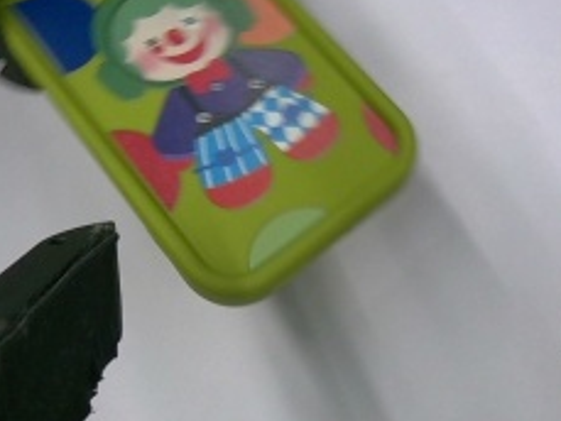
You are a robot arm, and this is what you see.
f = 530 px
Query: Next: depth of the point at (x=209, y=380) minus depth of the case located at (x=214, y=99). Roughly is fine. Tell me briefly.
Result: By about 4 cm.
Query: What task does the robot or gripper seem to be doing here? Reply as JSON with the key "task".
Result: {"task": "handling or reaching for an item with a clown picture on it"}
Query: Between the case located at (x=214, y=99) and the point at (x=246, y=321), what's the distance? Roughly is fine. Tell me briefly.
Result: Roughly 9 cm.
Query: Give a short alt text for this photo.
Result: Green clown-decorated item near a dark gripper
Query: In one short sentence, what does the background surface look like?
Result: It is a plain, pale white or light grey surface with soft shadows.
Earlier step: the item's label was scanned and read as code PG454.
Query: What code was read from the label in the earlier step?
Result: PG454
